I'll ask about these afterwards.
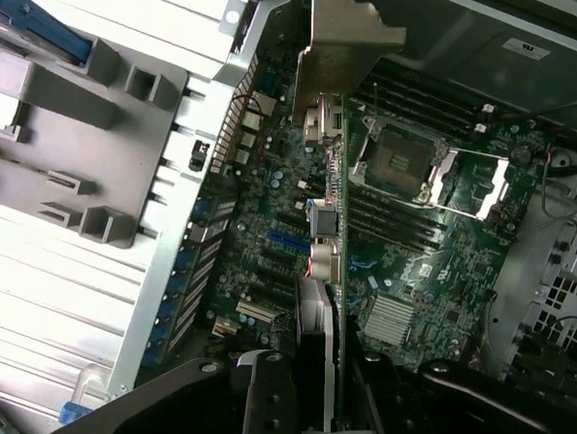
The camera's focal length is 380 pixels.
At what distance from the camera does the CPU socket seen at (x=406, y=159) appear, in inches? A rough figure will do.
The depth is 16 inches.
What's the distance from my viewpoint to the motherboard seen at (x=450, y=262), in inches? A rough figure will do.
Estimated at 16 inches.
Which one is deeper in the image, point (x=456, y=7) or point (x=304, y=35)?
Probably point (x=304, y=35).
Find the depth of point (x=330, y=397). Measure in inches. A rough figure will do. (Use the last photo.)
The depth is 5 inches.
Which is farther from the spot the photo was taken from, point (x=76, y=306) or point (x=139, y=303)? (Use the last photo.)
Point (x=76, y=306) is deeper.
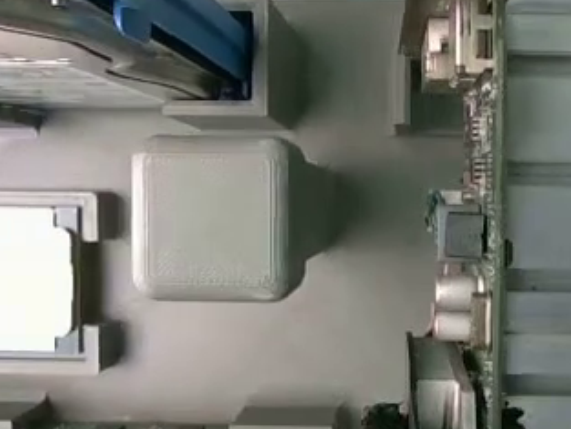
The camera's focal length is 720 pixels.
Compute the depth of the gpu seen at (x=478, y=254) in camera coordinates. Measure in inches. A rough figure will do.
Looks like 5 inches.
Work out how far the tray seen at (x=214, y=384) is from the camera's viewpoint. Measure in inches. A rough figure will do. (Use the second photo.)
I'd estimate 11 inches.
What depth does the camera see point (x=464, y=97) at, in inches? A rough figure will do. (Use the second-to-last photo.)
Looks like 15 inches.
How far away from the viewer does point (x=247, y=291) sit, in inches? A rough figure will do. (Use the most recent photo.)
The camera is 5 inches from point (x=247, y=291).
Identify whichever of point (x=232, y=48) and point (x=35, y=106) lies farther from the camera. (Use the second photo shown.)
Point (x=35, y=106).
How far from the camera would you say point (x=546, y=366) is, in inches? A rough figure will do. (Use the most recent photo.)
Its depth is about 10 inches.
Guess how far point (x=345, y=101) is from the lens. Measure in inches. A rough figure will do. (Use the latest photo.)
10 inches from the camera.
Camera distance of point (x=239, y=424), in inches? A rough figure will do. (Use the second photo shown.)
Approximately 10 inches.
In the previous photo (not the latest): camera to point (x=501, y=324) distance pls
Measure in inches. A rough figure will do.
16 inches.
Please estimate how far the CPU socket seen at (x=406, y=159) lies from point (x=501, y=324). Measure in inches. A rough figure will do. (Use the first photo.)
It comes to 8 inches.
